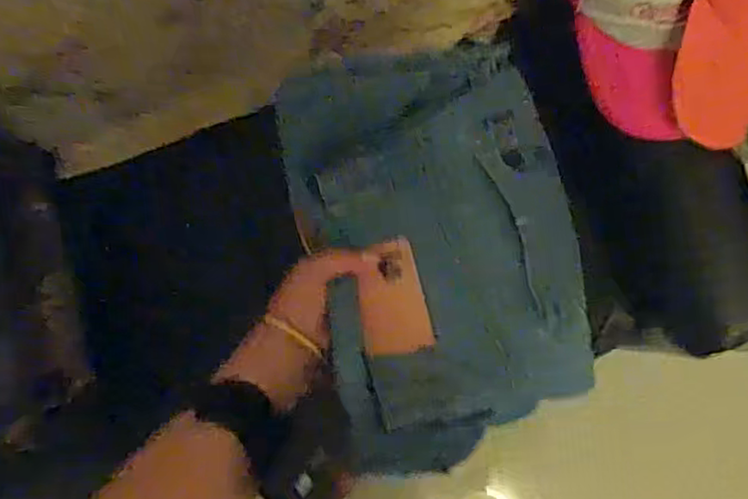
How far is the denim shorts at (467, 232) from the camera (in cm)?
49.8
